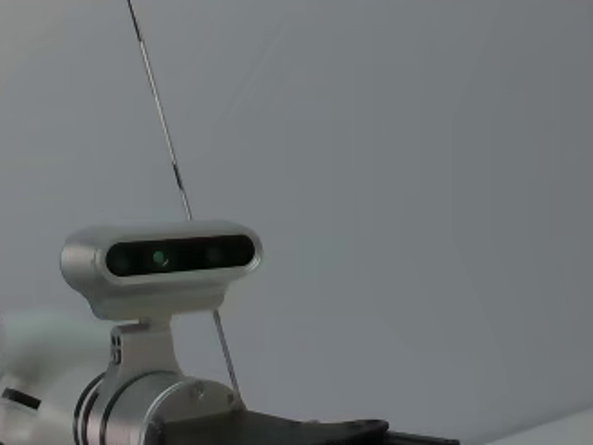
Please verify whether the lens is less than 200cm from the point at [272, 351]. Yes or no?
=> yes
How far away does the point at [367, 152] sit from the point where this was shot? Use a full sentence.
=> The range from the camera to the point at [367, 152] is 93.7cm.
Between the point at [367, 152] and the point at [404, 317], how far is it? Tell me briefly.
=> Straight-line distance, the point at [404, 317] to the point at [367, 152]: 14.6cm.
